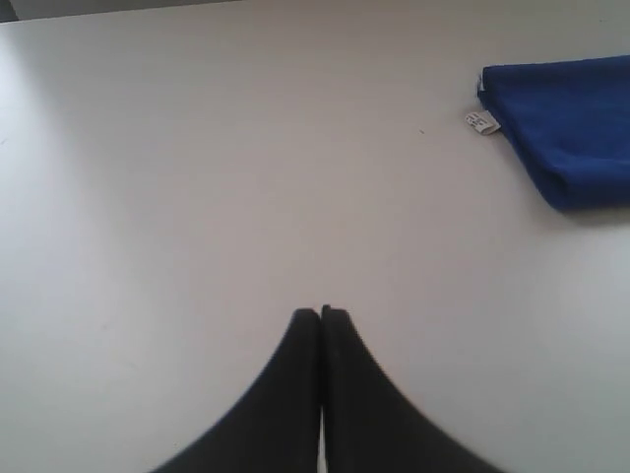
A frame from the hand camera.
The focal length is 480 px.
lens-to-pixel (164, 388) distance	230 mm
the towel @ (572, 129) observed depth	361 mm
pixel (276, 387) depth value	81 mm
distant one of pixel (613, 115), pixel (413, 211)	Pixel (613, 115)
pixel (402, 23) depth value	551 mm
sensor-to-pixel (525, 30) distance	521 mm
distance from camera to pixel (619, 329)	249 mm
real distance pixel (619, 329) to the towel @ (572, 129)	169 mm
